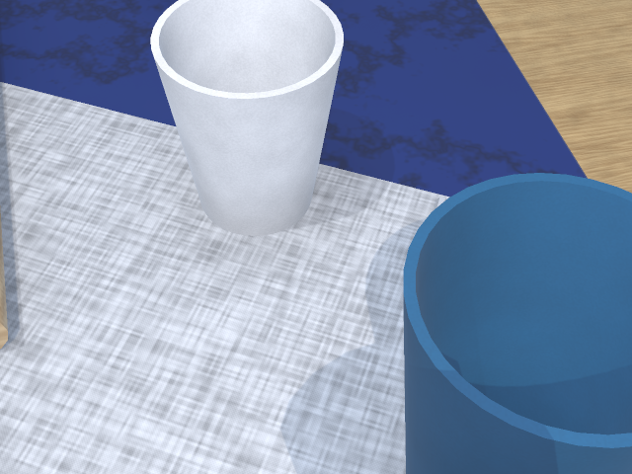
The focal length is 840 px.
**Question:** How far do you reckon the cup located at [250, 132] is from the point at [557, 388]?
Options: 95 mm | 136 mm
**Answer:** 136 mm

**Question:** From this vantage point, how far off is the cup located at [250, 132]?
Options: 464 mm | 718 mm | 1111 mm | 300 mm
**Answer:** 300 mm

**Question:** distance camera the point at [79, 211]
Options: 228 mm | 364 mm
**Answer:** 364 mm

**Question:** If I'm looking through this camera, how far away is the point at [471, 263]?
Options: 357 mm | 237 mm
**Answer:** 237 mm

**Question:** what depth is the point at [177, 252] at
Options: 350 mm | 176 mm
**Answer:** 350 mm

**Question:** Report the depth value at the point at [338, 294].
Options: 536 mm | 337 mm | 133 mm | 212 mm
**Answer:** 337 mm

**Question:** Say how far the point at [278, 262] is from the point at [338, 294].
Options: 102 mm | 29 mm | 55 mm | 16 mm
**Answer:** 29 mm

